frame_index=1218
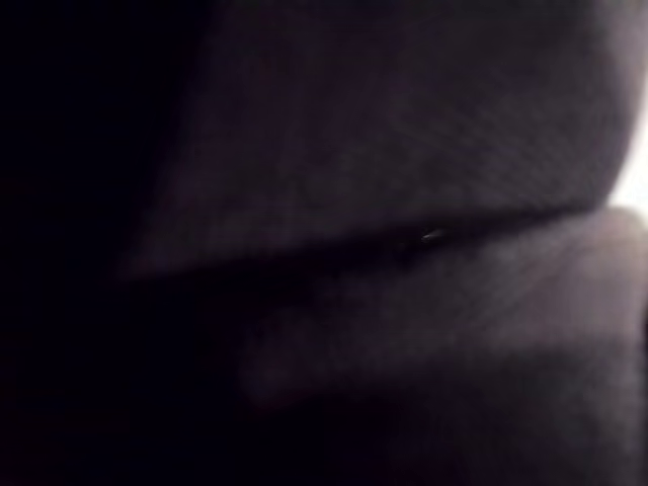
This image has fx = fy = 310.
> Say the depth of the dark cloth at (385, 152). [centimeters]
5.0
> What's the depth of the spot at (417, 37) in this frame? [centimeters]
4.5
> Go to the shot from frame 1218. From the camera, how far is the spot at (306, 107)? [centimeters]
4.7
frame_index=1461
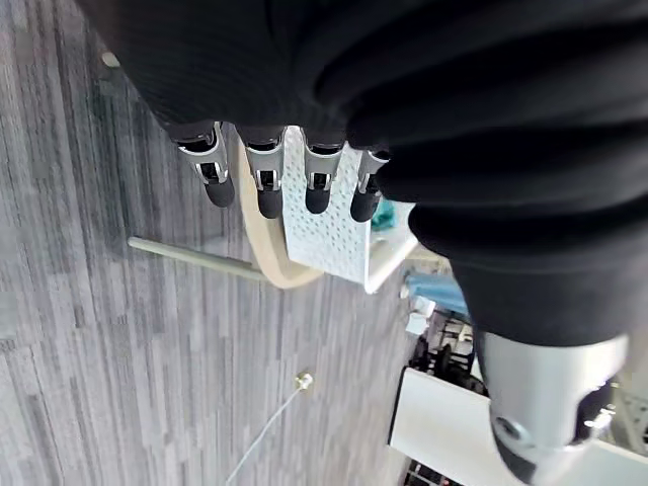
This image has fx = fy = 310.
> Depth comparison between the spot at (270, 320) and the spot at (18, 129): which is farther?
spot at (270, 320)
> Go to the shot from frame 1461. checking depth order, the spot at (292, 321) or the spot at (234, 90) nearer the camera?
spot at (234, 90)
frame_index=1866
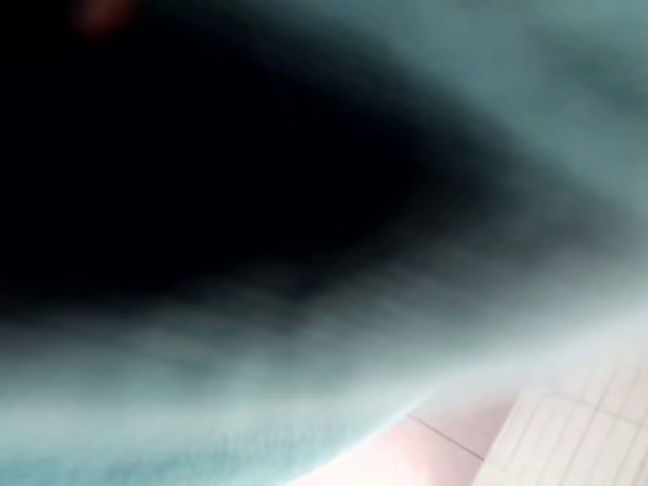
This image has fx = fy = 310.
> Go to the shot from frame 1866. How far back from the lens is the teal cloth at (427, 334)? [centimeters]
5.0
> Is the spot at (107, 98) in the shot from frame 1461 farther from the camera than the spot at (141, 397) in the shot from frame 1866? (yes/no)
yes
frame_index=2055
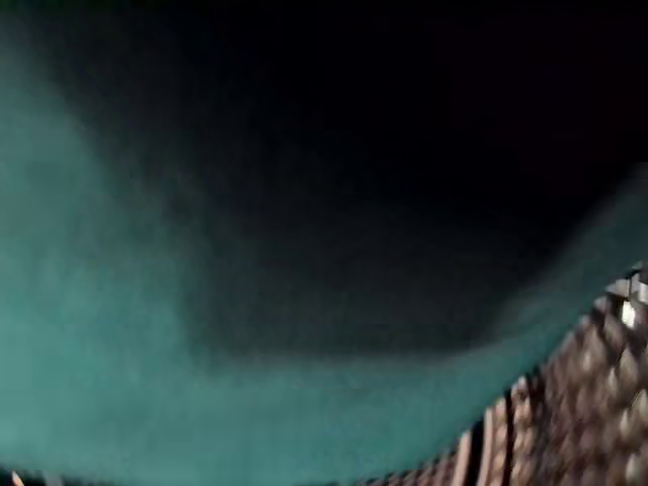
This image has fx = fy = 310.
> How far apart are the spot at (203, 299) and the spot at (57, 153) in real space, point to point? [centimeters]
3.0
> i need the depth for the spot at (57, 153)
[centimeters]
4.5
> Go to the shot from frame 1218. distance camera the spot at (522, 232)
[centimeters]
6.5
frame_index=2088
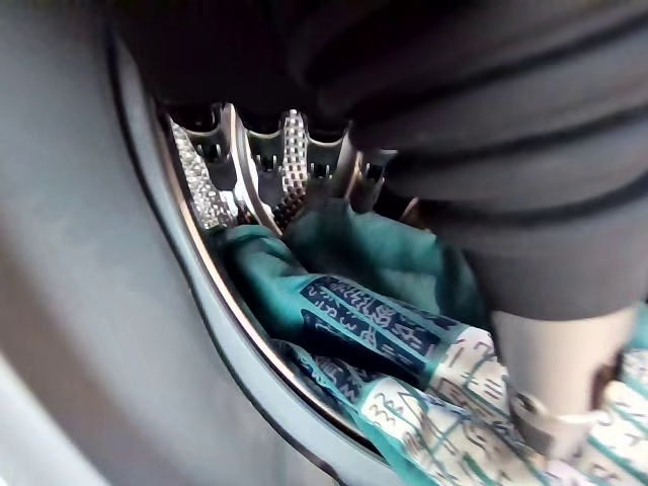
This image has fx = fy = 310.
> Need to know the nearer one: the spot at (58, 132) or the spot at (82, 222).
spot at (58, 132)
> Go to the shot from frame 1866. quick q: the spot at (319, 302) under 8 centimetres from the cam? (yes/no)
yes
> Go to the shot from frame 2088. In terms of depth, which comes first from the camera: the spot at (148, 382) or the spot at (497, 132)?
spot at (497, 132)
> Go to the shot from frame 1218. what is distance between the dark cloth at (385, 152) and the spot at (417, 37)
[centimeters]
1.6
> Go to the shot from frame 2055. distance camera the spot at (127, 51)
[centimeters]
4.5
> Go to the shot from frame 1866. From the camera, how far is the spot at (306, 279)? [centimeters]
6.1
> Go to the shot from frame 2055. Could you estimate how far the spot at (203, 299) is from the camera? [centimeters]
5.0
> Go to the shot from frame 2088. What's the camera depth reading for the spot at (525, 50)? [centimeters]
6.5
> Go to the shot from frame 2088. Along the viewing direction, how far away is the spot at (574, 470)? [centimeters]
7.3
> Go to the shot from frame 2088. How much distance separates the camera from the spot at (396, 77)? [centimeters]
7.6
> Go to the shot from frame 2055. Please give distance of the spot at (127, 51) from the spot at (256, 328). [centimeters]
4.6
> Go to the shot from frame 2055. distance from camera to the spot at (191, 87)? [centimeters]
4.7
